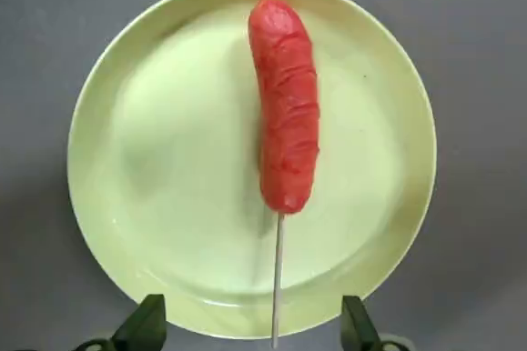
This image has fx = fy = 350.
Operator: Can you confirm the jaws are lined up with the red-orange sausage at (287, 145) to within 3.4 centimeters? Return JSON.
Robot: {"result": false}
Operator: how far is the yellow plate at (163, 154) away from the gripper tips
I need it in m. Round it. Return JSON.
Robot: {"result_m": 0.09}
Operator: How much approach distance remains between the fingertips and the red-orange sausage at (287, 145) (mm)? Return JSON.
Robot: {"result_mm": 16}
